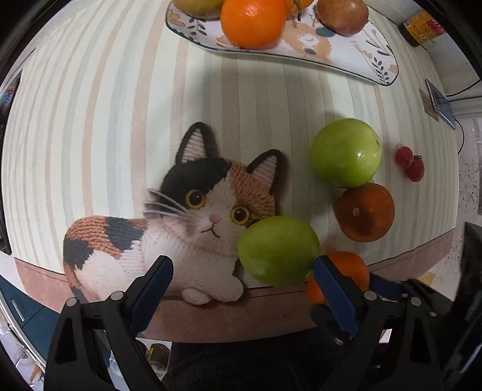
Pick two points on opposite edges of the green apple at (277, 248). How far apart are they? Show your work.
True span ≈ 5.2 cm
Opposite edges: (260, 282), (294, 217)
Apparent span = √((294 − 260)² + (282 − 217)²) = 73 px
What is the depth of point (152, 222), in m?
0.145
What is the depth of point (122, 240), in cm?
14.4
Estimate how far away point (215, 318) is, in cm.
16.4
